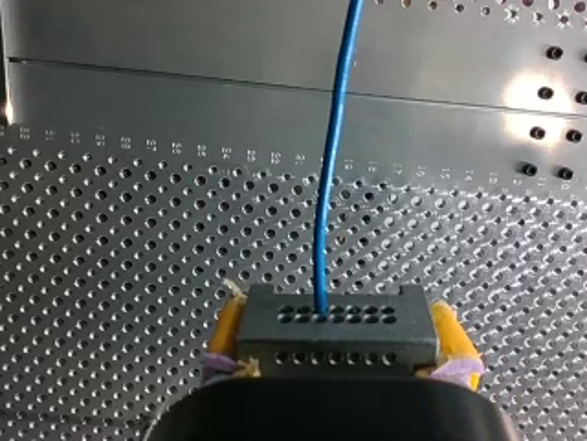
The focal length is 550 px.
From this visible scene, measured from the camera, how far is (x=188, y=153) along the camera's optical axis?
17.86 inches

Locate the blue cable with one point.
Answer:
[332, 166]

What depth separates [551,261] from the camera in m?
0.46

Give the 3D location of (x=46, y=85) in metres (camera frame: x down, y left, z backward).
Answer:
(-0.104, 0.189, -0.445)

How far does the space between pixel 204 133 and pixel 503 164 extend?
243 millimetres

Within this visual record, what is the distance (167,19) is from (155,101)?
0.06 metres

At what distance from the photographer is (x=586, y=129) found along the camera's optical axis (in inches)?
16.92

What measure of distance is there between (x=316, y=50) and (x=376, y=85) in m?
0.05

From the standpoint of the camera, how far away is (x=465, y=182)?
448mm

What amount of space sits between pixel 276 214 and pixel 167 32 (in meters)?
0.16

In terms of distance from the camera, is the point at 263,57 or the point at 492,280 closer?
the point at 263,57

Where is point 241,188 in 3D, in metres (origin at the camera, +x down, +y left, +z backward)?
(-0.026, 0.043, -0.459)

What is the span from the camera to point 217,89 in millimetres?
438

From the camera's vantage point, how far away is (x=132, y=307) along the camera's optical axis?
1.628 feet

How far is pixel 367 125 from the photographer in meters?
0.44

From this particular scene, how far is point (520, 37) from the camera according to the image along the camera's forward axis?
414 mm

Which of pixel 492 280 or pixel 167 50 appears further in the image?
pixel 492 280

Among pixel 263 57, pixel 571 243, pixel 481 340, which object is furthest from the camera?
pixel 481 340
